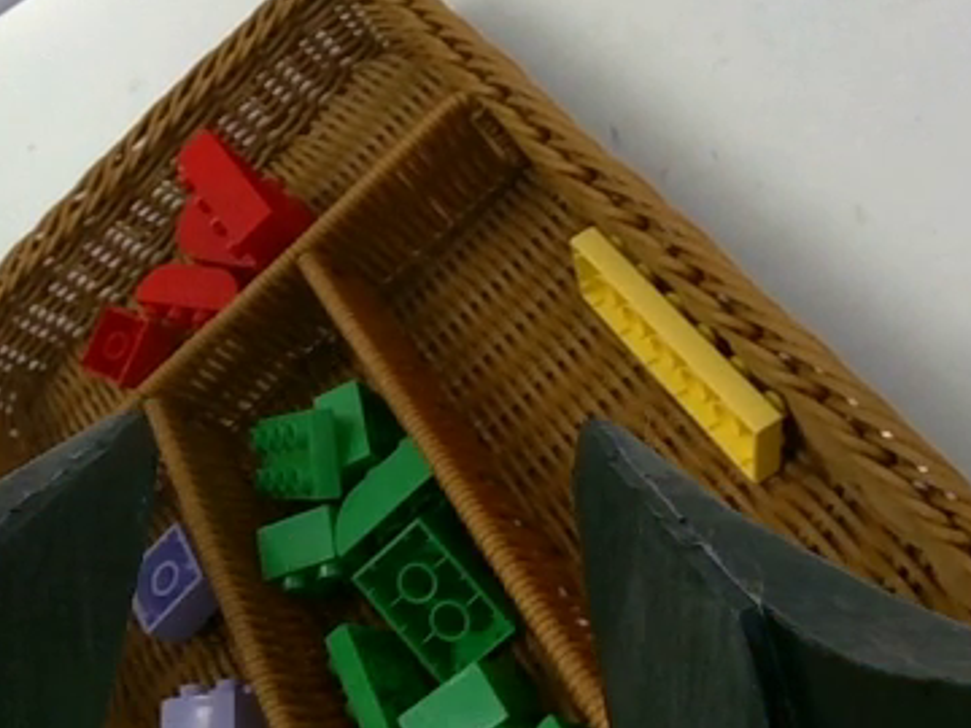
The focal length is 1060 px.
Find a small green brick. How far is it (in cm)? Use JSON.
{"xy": [295, 546], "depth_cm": 36.5}
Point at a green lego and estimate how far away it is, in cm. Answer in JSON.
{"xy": [370, 661], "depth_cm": 34.2}
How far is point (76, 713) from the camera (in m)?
0.12
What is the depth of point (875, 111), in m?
0.37
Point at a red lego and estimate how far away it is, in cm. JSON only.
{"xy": [125, 346], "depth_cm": 46.9}
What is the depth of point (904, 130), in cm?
35.7
